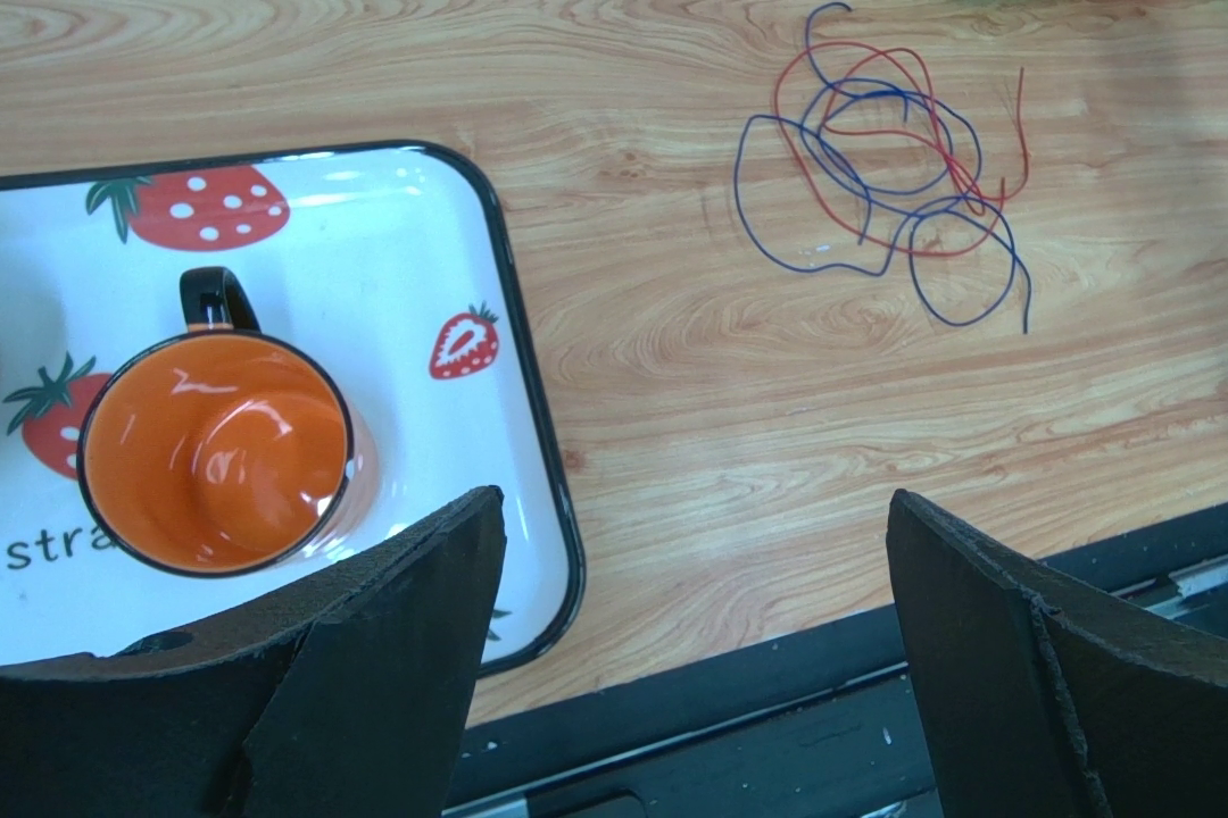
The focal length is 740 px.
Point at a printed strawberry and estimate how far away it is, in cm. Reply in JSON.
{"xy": [216, 208], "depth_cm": 35.1}
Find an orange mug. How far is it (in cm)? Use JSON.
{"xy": [226, 452], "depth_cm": 32.9}
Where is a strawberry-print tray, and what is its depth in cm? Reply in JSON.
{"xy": [357, 234], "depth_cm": 36.8}
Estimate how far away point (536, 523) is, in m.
0.366
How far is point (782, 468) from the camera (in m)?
0.414
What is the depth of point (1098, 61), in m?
0.537
